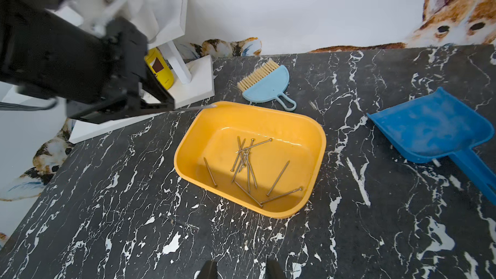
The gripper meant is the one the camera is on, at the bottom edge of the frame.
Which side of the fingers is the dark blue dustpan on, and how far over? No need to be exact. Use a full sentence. The horizontal offset in the image from the tool tip to the dark blue dustpan is 31 cm right.
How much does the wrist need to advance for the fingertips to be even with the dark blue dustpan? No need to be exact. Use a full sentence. For the fingertips to be even with the dark blue dustpan, the arm must advance 23 cm.
